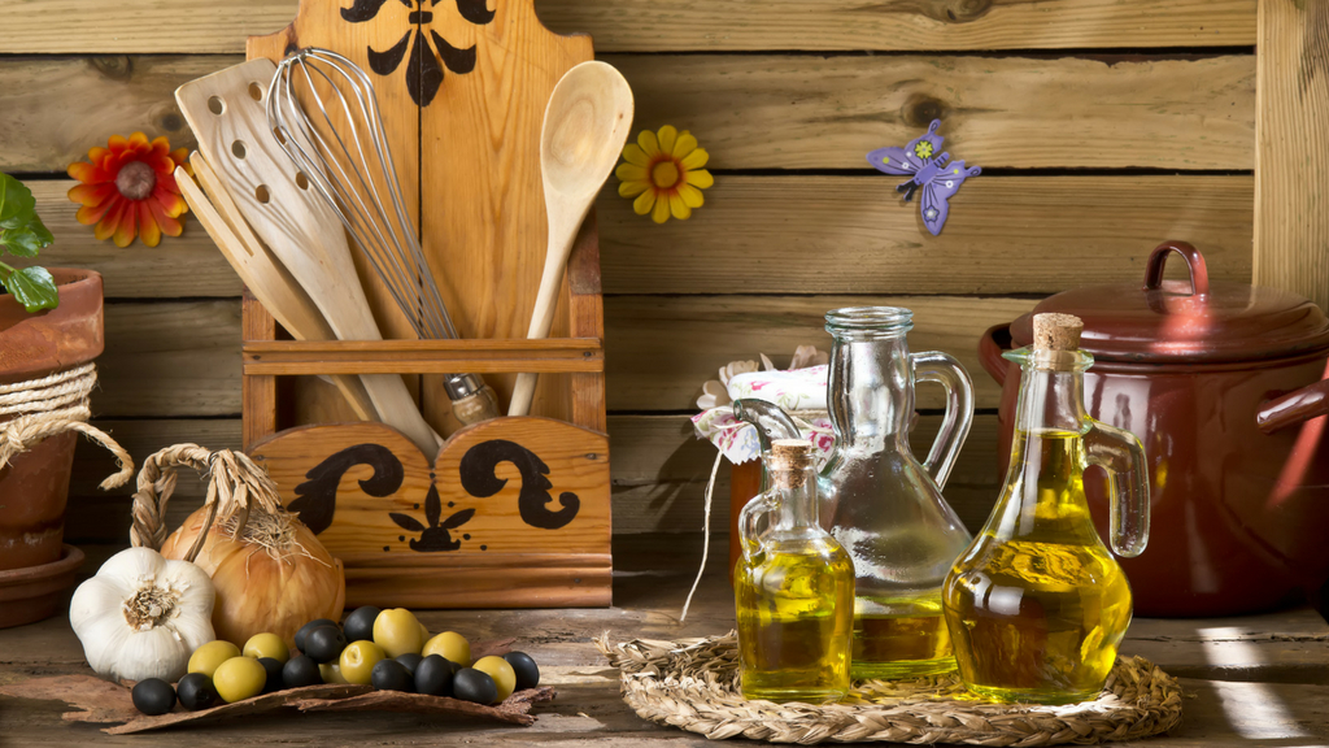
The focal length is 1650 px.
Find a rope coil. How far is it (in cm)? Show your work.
Location: (879, 704)
Opposite edges: (623, 688), (1177, 720)
Apparent size = √((1177 − 623)² + (720 − 688)²) = 555 px
Real size ≈ 23.0 cm
Depth = focal length × real size / apparent size = 1650 × 23.0 / 555 = 68.4 cm
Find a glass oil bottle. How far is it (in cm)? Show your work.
Location: (1049, 540)
Opposite edges: (1028, 700), (1077, 320)
Apparent size = √((1077 − 1028)² + (700 − 320)²) = 383 px
Real size ≈ 15.7 cm
Depth = focal length × real size / apparent size = 1650 × 15.7 / 383 = 67.6 cm
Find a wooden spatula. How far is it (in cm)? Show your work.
Location: (290, 218)
Opposite edges: (208, 77), (431, 456)
Apparent size = √((431 − 208)² + (456 − 77)²) = 440 px
Real size ≈ 23.4 cm
Depth = focal length × real size / apparent size = 1650 × 23.4 / 440 = 87.8 cm
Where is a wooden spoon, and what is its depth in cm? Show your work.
Location: (574, 178)
Opposite edges: (518, 413), (601, 64)
Apparent size = √((601 − 518)² + (413 − 64)²) = 359 px
Real size ≈ 19.2 cm
Depth = focal length × real size / apparent size = 1650 × 19.2 / 359 = 88.2 cm
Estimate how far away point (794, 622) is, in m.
0.675
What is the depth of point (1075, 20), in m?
0.942
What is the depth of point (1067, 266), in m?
0.965
